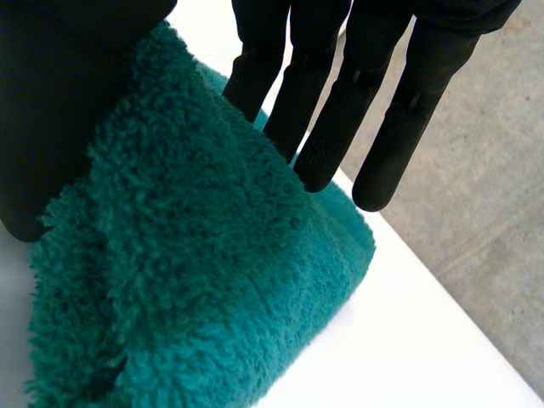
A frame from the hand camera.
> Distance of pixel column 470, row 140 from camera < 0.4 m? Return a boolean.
false
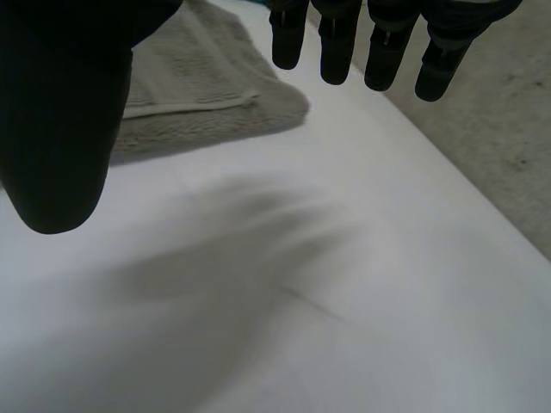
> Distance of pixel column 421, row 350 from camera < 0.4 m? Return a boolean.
true
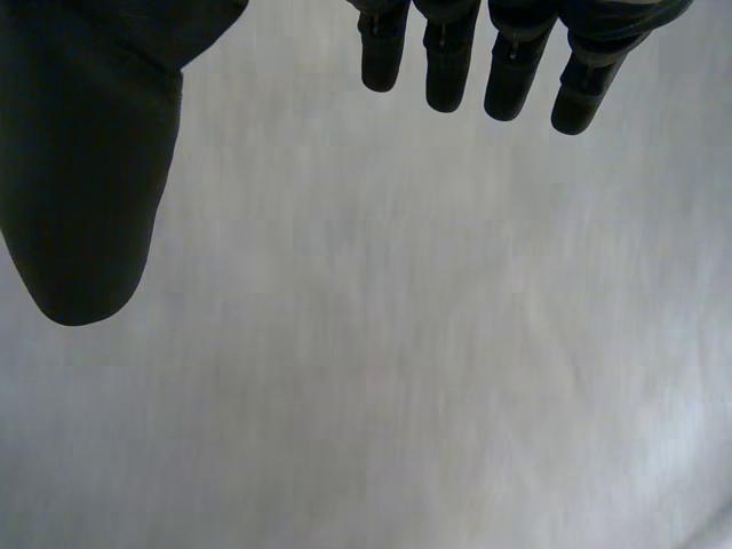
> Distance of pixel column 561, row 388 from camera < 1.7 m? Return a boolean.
true
